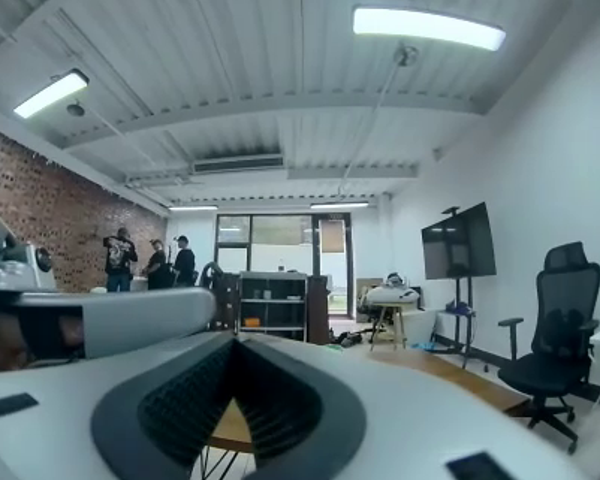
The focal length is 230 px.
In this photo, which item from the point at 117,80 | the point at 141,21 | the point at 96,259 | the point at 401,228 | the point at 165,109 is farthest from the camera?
the point at 401,228

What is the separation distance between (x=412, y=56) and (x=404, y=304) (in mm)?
3189

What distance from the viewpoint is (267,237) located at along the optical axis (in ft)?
14.387

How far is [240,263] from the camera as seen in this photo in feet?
13.783

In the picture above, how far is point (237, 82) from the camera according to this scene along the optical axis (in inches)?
76.44

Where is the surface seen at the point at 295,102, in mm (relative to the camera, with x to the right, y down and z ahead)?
(17, -1488, 2250)

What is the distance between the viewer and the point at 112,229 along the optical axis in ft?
10.841

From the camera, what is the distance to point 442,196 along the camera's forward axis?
134.22 inches

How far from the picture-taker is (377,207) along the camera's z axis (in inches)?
192.13

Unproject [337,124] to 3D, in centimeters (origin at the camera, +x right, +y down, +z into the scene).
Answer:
(53.0, -143.5, 274.0)

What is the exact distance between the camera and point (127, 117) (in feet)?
6.403

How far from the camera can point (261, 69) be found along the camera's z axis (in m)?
1.838

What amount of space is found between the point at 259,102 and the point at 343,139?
1.357 meters

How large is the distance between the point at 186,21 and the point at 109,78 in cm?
102.8

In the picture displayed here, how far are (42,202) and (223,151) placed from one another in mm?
2885

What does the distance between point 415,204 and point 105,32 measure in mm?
4866

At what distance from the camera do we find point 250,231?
4.326 metres

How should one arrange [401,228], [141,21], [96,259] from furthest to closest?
[401,228] → [96,259] → [141,21]

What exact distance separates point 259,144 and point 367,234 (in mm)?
2900

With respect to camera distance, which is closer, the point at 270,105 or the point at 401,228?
the point at 270,105

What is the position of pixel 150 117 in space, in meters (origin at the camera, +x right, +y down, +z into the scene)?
(-1.735, -1.503, 2.086)

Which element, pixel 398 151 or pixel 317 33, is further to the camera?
pixel 398 151

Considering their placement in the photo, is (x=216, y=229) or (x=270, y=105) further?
(x=216, y=229)
